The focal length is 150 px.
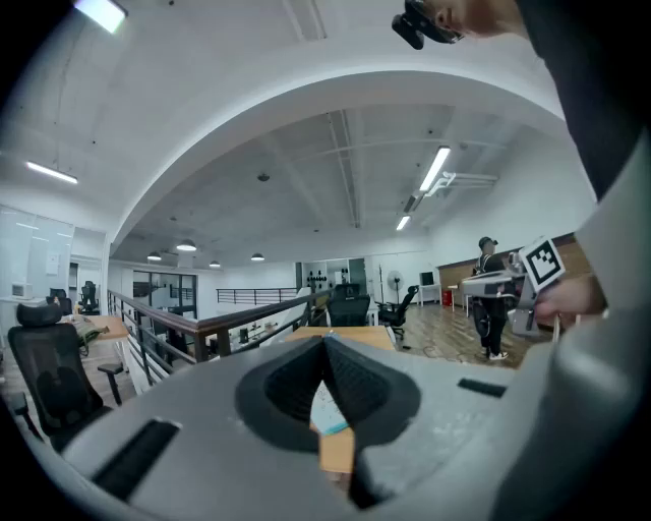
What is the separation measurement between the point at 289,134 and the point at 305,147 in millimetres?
377

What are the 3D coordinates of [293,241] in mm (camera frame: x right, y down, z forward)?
(-1151, -713, 5645)

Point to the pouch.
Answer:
(332, 415)

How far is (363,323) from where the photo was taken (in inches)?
68.74

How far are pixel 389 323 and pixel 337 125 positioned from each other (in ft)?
11.25

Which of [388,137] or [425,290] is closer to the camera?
[388,137]

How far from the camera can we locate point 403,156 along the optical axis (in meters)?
2.50

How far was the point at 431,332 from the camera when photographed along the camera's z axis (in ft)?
8.58

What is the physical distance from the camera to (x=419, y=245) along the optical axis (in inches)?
209.24

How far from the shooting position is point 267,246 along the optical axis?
5658mm

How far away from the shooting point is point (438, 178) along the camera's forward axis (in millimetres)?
2324

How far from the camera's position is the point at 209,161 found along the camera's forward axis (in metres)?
0.92

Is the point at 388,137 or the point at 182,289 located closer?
the point at 388,137

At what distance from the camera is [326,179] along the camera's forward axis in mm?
3231

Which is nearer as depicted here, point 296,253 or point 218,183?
point 218,183

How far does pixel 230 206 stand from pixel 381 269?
5289 mm

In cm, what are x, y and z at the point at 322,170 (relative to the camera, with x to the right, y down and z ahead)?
(-2.5, -188.7, 292.7)

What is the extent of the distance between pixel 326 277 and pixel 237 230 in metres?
3.68
